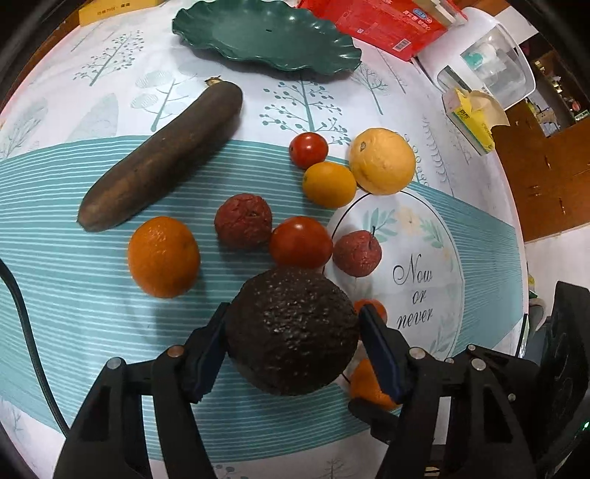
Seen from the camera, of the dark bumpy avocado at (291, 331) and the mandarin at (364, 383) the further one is the mandarin.
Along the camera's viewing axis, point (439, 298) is 18.8cm out.
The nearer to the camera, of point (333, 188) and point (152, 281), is point (152, 281).
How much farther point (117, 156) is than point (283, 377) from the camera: 3.4cm.
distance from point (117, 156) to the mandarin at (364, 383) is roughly 22.2cm
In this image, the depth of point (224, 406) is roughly 10.8cm.
